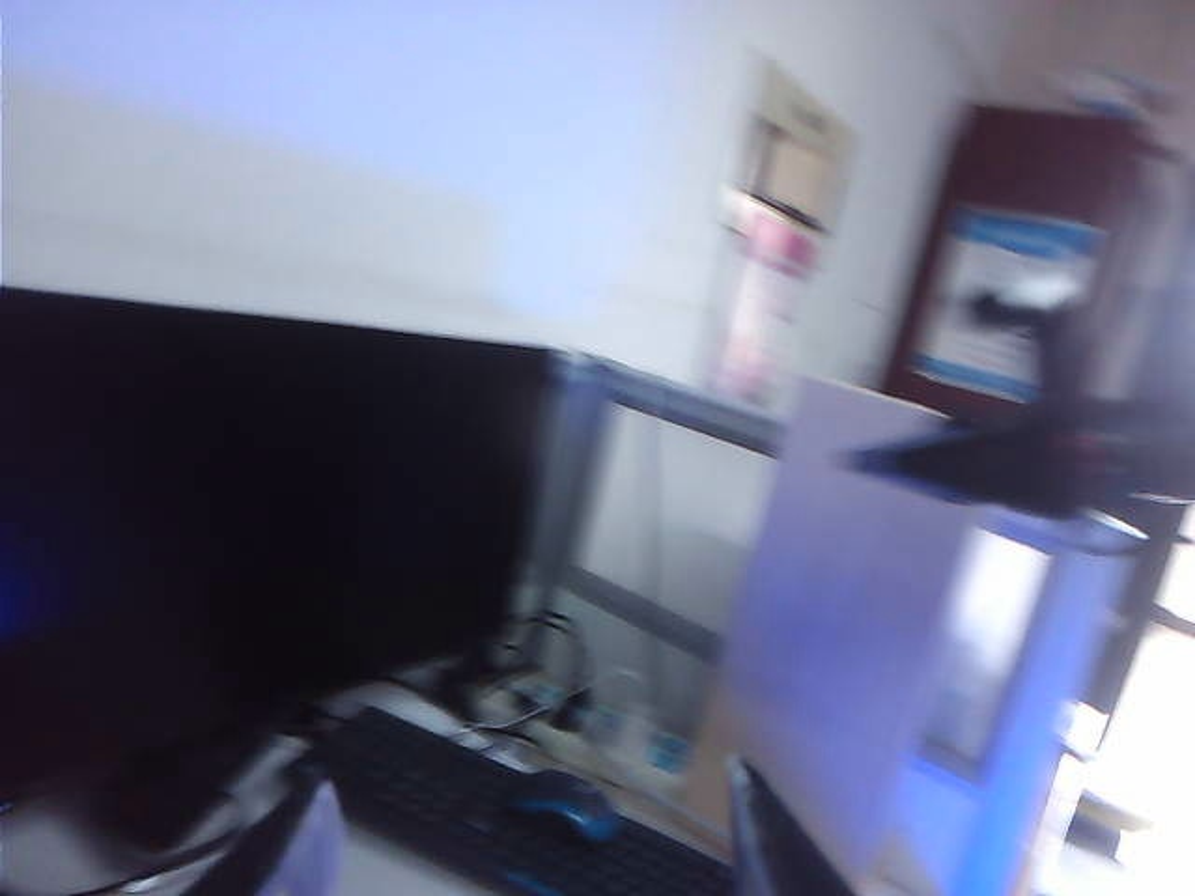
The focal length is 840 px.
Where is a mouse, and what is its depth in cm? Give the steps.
Location: (562, 798)
Edge pixels: (520, 783), (618, 824)
Size in the image = sqrt((618 - 520)**2 + (824 - 783)**2) = 106 px
True size ~ 9.3 cm
Distance from the camera = focal length * true size / size in the image = 840 * 9.3 / 106 = 73.7 cm
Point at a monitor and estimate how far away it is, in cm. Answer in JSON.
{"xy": [264, 512], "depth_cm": 62.8}
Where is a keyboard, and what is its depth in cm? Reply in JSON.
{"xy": [413, 784], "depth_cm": 73.8}
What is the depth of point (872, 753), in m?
0.806
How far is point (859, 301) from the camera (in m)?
1.821
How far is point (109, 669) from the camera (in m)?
0.574
